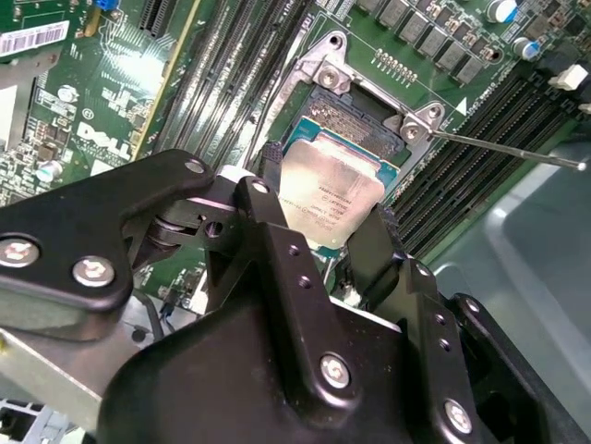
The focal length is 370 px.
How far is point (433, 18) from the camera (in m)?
0.147
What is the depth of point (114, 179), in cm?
8.4
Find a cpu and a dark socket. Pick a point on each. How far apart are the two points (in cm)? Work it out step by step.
Cpu: pixel (334, 196), depth: about 14.6 cm
Dark socket: pixel (351, 111), depth: about 16.7 cm
Difference across the image: about 4.1 cm
Depth difference = 16.7 - 14.6 = 2.1 cm
Total distance = sqrt(difference across the image^2 + depth difference^2) = sqrt(4.1^2 + 2.1^2) = 4.6 cm
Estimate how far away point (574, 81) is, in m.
0.144
